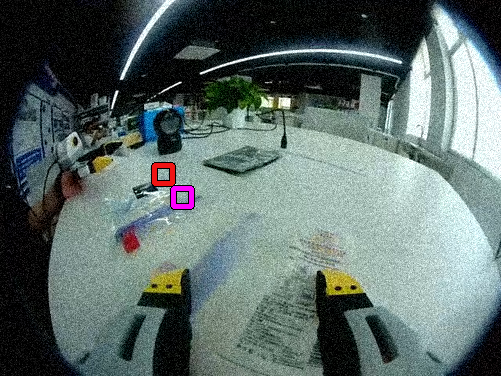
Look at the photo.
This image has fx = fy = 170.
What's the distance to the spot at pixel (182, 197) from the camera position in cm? About 21.7 cm.
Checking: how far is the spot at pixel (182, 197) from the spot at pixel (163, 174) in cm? About 12.2 cm.
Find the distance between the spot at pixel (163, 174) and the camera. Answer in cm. About 29.4 cm.
